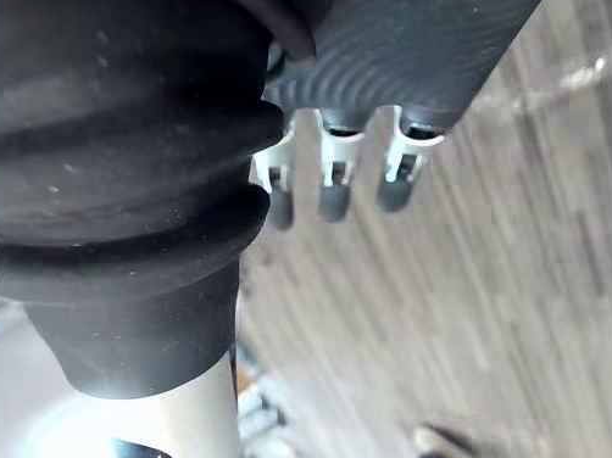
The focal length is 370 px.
What is the true 3D distance from the spot at (440, 273) to the spot at (527, 409) (inches)? Answer in JSON.
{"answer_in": 18.3}
what is distance of the spot at (440, 273) to the camera
[inches] Answer in JSON.
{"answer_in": 35.7}
Report the depth difference of the spot at (527, 409) with respect to the spot at (572, 218). [inches] Answer in JSON.
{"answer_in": 12.9}
